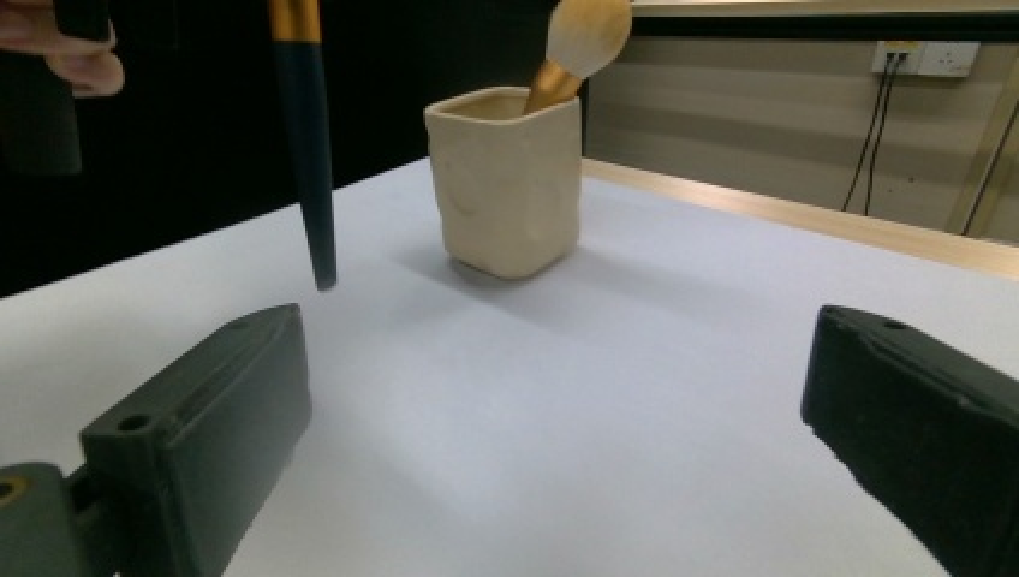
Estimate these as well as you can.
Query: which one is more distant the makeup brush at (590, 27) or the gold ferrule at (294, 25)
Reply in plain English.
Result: the makeup brush
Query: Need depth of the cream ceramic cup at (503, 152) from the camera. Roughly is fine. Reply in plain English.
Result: Depth: 0.30 meters.
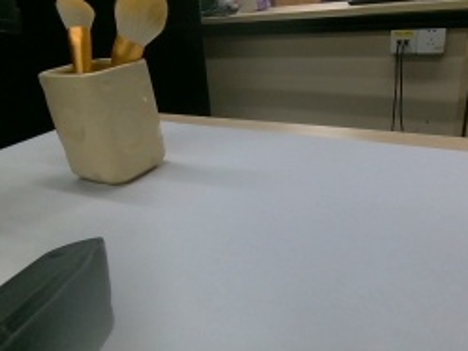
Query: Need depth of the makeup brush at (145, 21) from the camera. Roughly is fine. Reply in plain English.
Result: Depth: 0.37 meters.
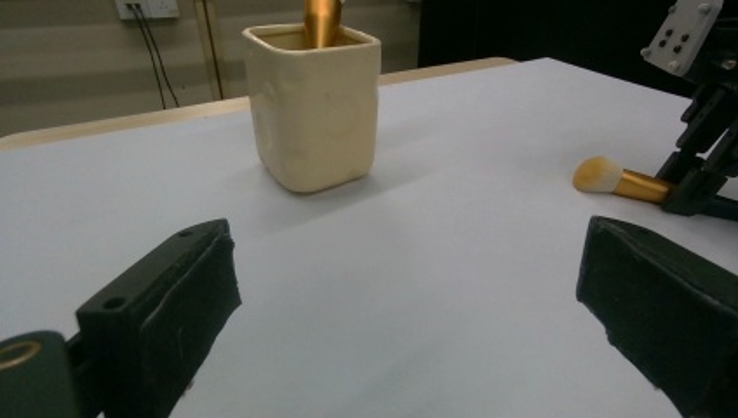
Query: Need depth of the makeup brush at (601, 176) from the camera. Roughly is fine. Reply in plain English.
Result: Depth: 0.31 meters.
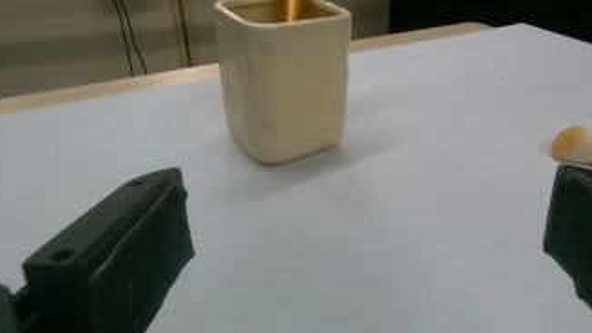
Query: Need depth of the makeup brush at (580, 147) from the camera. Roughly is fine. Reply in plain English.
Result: Depth: 0.31 meters.
